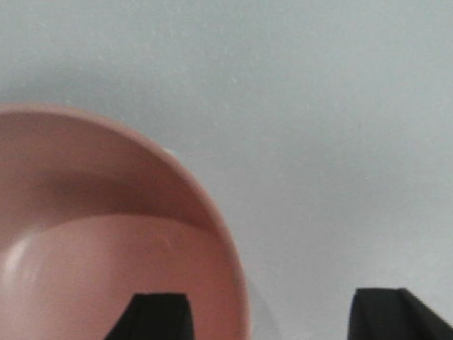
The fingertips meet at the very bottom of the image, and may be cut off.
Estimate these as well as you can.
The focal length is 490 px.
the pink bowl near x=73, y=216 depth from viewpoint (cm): 18.5
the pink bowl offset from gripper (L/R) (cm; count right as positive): -7.3
